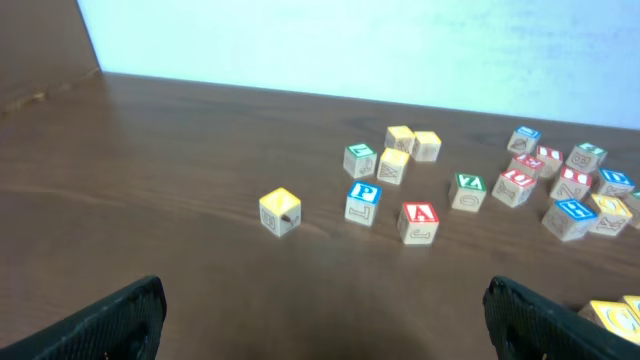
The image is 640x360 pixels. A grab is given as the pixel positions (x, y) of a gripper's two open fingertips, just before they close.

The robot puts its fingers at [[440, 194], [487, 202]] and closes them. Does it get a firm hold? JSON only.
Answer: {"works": true}

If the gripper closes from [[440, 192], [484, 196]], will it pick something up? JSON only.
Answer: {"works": true}

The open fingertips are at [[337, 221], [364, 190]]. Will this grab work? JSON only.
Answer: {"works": true}

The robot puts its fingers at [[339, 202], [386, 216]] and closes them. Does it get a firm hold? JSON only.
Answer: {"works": true}

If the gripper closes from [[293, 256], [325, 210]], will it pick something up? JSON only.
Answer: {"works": false, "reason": "misses"}

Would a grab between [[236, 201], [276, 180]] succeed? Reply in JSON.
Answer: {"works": false, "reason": "misses"}

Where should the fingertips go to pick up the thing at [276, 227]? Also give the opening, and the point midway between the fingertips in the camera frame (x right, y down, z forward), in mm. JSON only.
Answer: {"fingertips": [[252, 239], [311, 205]], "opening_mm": 74, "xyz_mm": [-39, 41, 326]}

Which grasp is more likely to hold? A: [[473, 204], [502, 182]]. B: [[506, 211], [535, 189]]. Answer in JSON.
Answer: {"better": "B", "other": "blocked"}

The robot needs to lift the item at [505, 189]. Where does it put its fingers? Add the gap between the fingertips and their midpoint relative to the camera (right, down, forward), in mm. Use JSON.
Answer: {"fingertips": [[483, 195], [535, 189]], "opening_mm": 73, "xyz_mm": [223, 14, 384]}

